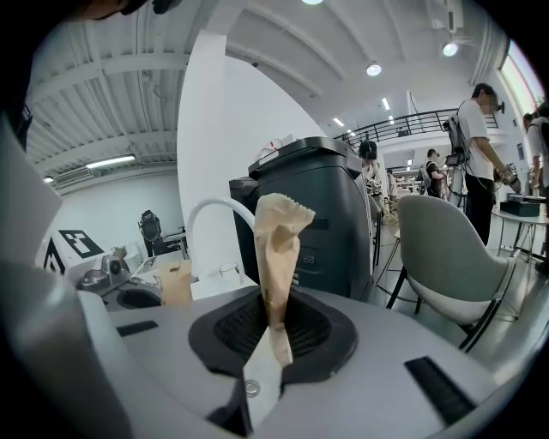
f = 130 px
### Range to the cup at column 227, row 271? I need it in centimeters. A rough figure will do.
48 centimeters, roughly.

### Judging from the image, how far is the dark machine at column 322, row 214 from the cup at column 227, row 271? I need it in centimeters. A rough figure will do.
It comes to 43 centimeters.

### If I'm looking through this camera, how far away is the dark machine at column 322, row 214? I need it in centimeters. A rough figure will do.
It's about 48 centimeters away.

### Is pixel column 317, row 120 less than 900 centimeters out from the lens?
Yes

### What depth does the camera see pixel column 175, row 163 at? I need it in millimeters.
I'd estimate 2869 millimeters.

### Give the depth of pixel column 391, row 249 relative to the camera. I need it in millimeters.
It's 1518 millimeters away.

